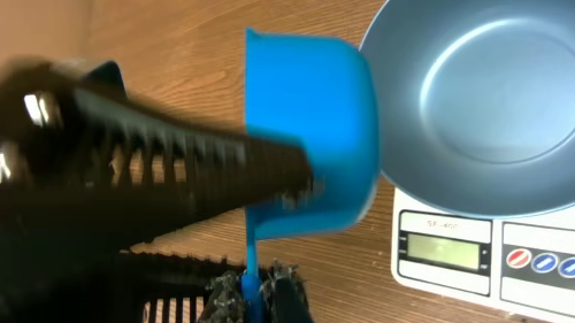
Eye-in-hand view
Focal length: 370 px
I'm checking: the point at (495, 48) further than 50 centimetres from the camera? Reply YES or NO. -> NO
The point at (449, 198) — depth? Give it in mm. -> 233
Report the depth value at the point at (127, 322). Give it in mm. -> 116
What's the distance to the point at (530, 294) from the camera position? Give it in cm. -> 26.1
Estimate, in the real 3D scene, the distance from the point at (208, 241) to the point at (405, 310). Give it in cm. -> 25.0
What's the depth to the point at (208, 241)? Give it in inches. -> 18.5
